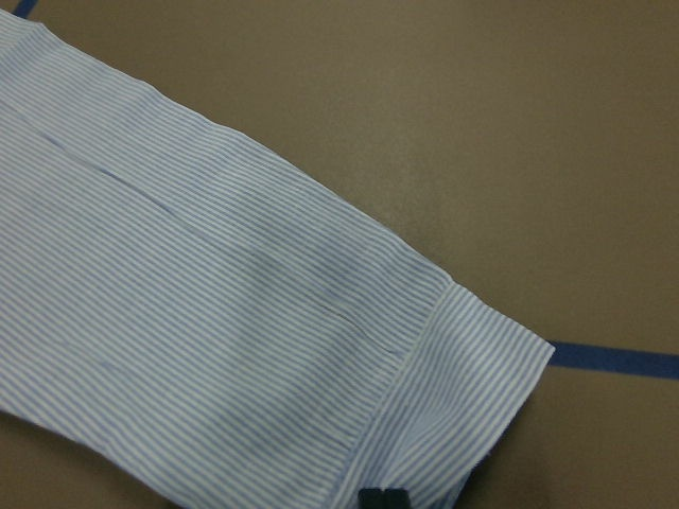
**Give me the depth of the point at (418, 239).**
210 mm.

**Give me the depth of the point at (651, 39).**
272 mm.

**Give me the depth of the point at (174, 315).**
193 mm.

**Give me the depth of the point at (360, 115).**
243 mm.

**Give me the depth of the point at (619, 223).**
216 mm.

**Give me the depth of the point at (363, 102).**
247 mm.

